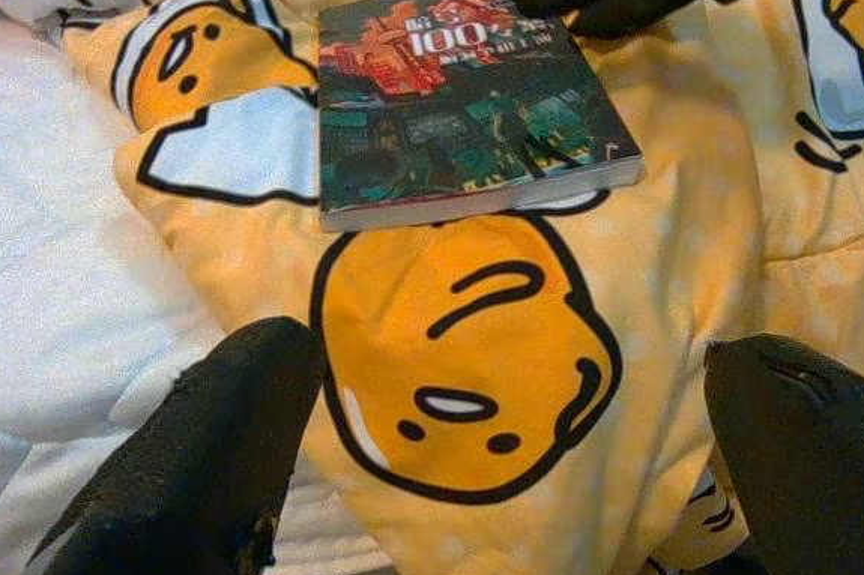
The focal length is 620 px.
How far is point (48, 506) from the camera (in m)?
0.278
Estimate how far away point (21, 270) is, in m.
0.313
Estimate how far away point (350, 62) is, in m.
0.333
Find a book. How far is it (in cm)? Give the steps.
Pixel: (463, 108)
Edges: (321, 121), (592, 73)
Span in the image = √((592 − 321)² + (121 − 73)²) = 275 px
Real span ≈ 13.6 cm
Distance from the camera = focal length × real span / span in the image = 620 × 13.6 / 275 = 30.7 cm
